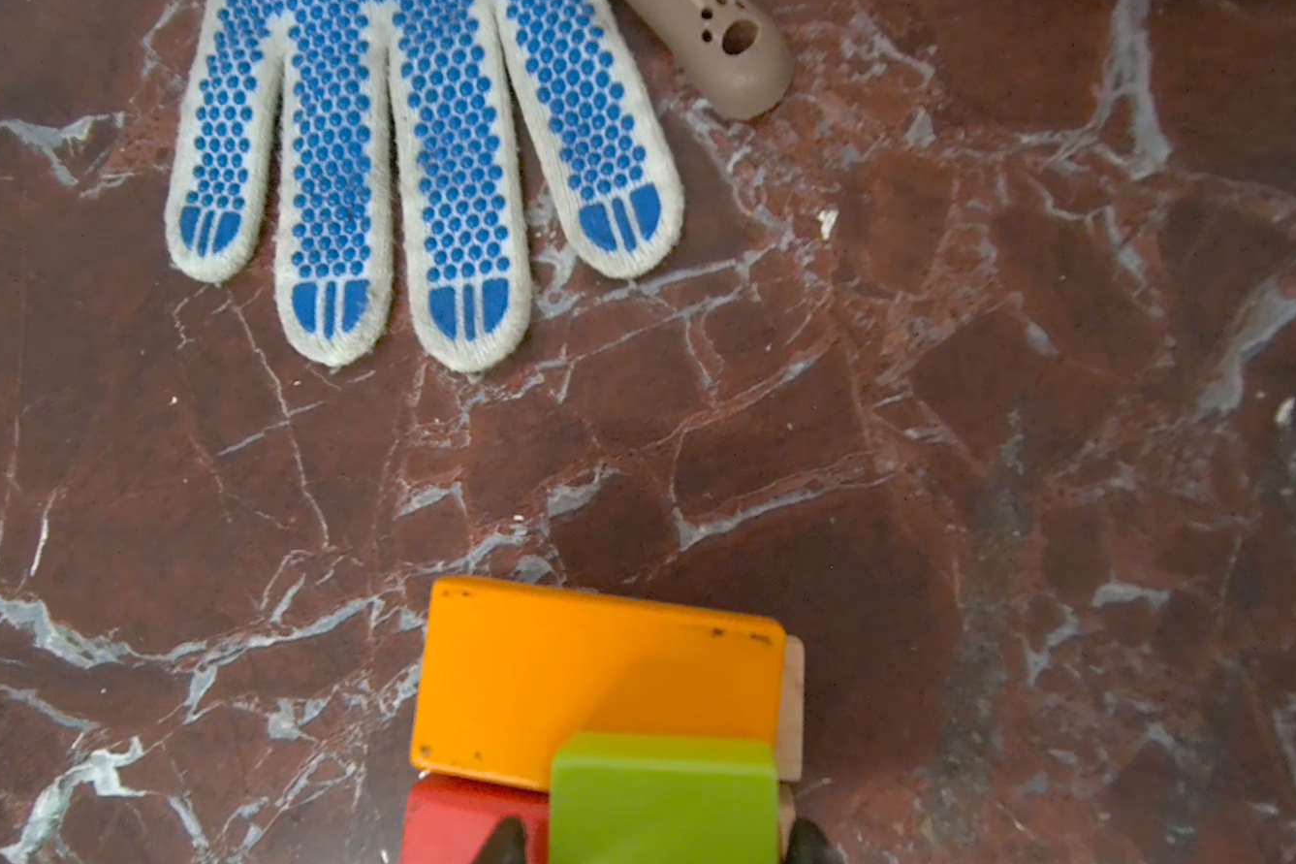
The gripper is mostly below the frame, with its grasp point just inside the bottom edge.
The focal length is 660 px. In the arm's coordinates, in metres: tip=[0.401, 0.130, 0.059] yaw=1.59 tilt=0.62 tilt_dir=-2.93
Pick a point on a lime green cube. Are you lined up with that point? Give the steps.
Lime green cube: pixel (661, 806)
Where the gripper would land if lowered straight down: (639, 850)
Gap right in the picture: about 0.004 m
Gap up in the picture: about 0.009 m
Picture right, in the arm's axes = (cos(yaw), sin(yaw)) = (cos(1.59), sin(1.59)) = (-0.019, 1.000)
Picture up, in the arm's axes = (-sin(yaw), cos(yaw)) = (-1.000, -0.019)
Move = gap right * picture right + gap up * picture up = 0.004 * (-0.019, 1.000) + 0.009 * (-1.000, -0.019) = (-0.009, 0.004) m
New position = tip + move = (0.401, 0.130) + (-0.009, 0.004) = (0.392, 0.134) m
Length of the move = sqrt((-0.009)^2 + 0.004^2) = 0.010 m
Lined up (within 0.02 m)? 0.010 < 0.02, so yes
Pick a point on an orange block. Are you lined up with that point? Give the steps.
Orange block: pixel (545, 665)
Where the gripper would land if lowered straight down: (639, 850)
Gap right in the picture: about -0.016 m
Gap up in the picture: about 0.023 m
Picture right, in the arm's axes = (cos(yaw), sin(yaw)) = (cos(1.59), sin(1.59)) = (-0.019, 1.000)
Picture up, in the arm's axes = (-sin(yaw), cos(yaw)) = (-1.000, -0.019)
Move = gap right * picture right + gap up * picture up = -0.016 * (-0.019, 1.000) + 0.023 * (-1.000, -0.019) = (-0.023, -0.016) m
New position = tip + move = (0.401, 0.130) + (-0.023, -0.016) = (0.378, 0.114) m
Length of the move = sqrt((-0.023)^2 + (-0.016)^2) = 0.028 m
Lined up (within 0.02 m)? 0.028 >= 0.02, so no
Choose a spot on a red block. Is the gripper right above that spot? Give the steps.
Red block: pixel (454, 811)
Where the gripper would land if lowered straight down: (639, 850)
Gap right in the picture: about -0.030 m
Gap up in the picture: about 0.002 m
Picture right, in the arm's axes = (cos(yaw), sin(yaw)) = (cos(1.59), sin(1.59)) = (-0.019, 1.000)
Picture up, in the arm's axes = (-sin(yaw), cos(yaw)) = (-1.000, -0.019)
Move = gap right * picture right + gap up * picture up = -0.030 * (-0.019, 1.000) + 0.002 * (-1.000, -0.019) = (-0.001, -0.030) m
New position = tip + move = (0.401, 0.130) + (-0.001, -0.030) = (0.400, 0.100) m
Length of the move = sqrt((-0.001)^2 + (-0.030)^2) = 0.030 m
Lined up (within 0.02 m)? 0.030 >= 0.02, so no
